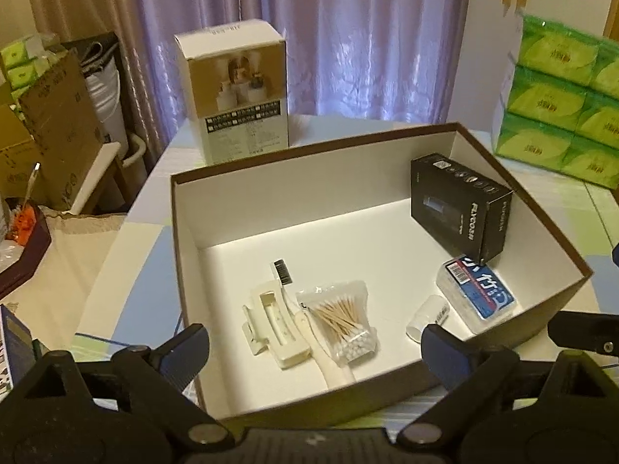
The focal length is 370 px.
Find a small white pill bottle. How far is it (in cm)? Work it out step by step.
Position in the image: (429, 314)
Edge pixels: (410, 339), (446, 298)
Apparent size = sqrt((446 - 410)**2 + (339 - 298)**2) = 55 px
True size ~ 5.5 cm
Distance = focal length * true size / apparent size = 370 * 5.5 / 55 = 37.0 cm
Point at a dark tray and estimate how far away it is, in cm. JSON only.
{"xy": [9, 265], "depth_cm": 66.9}
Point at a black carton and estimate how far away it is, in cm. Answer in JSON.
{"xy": [461, 211], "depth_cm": 36.7}
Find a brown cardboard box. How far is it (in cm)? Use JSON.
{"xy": [560, 241], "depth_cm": 29.8}
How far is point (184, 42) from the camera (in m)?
0.420
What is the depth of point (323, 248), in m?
0.432
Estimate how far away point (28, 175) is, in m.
0.811
